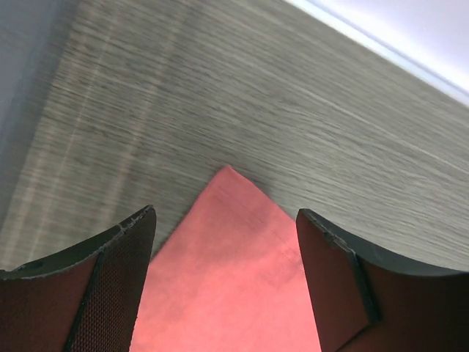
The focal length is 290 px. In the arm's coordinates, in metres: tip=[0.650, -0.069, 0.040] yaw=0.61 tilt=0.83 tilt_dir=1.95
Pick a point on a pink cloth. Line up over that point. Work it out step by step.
Pink cloth: at (225, 290)
Where the gripper would land: (221, 206)
Error right in the image ≈ 0.003 m
Error up in the image ≈ -0.051 m
Image right, in the arm's axes = (cos(yaw), sin(yaw)) = (cos(0.61), sin(0.61)) = (0.820, 0.573)
Image up, in the arm's axes = (-sin(yaw), cos(yaw)) = (-0.573, 0.820)
Move = error right · image right + error up · image up = 0.003 · (0.820, 0.573) + (-0.051) · (-0.573, 0.820) = (0.032, -0.040) m
Target = tip + move = (0.650, -0.069) + (0.032, -0.040) = (0.682, -0.109) m
Distance to move = √(0.032² + (-0.040)²) = 0.051 m
Already lined up (within 0.02 m)? 0.051 ≥ 0.02, so no
